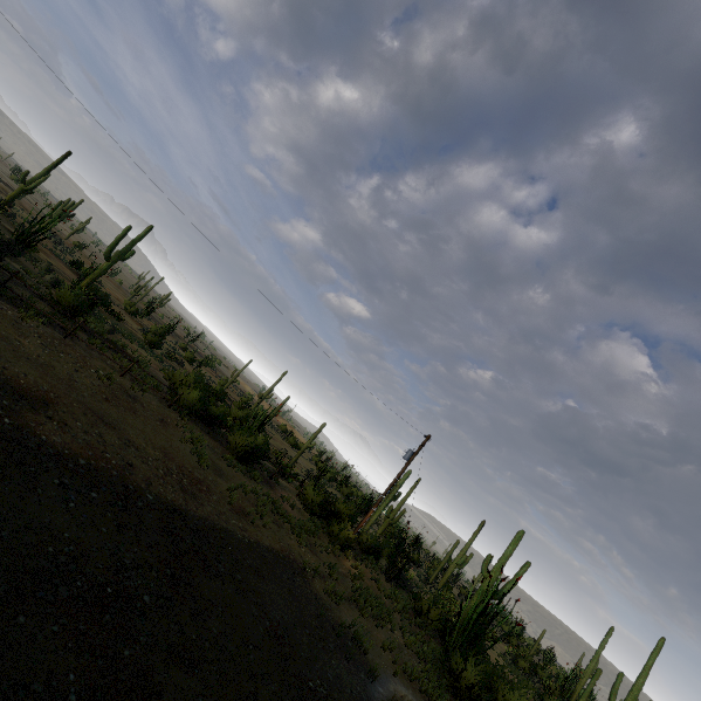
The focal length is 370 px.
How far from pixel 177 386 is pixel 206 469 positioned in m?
6.64

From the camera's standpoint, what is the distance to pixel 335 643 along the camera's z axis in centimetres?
1044

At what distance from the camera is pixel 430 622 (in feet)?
65.3

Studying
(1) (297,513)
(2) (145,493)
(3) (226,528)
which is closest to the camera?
(2) (145,493)

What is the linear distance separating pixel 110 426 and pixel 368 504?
49315mm

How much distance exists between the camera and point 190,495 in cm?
1132

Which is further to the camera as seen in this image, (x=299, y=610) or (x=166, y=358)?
(x=166, y=358)

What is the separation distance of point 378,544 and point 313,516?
246 inches

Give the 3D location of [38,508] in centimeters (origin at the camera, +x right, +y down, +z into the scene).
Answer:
(-479, 242, 579)

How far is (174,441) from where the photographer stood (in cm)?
1429

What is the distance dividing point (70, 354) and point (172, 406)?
18.7 feet

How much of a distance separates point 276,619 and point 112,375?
10396 millimetres

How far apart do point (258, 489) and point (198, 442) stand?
4176 mm

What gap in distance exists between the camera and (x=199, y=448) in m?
16.0

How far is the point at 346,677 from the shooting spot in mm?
9266

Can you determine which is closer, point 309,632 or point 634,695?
point 309,632

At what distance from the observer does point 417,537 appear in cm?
6795

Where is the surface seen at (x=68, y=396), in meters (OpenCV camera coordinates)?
(-7.55, 1.22, 10.08)

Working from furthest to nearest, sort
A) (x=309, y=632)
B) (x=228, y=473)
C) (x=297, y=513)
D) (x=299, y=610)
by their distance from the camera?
(x=297, y=513) → (x=228, y=473) → (x=299, y=610) → (x=309, y=632)

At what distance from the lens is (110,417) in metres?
11.5

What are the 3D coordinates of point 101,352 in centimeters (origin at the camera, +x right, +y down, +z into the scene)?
(-1012, 10, 1527)

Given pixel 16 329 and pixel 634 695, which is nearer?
pixel 16 329

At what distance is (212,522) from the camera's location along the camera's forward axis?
10.7m
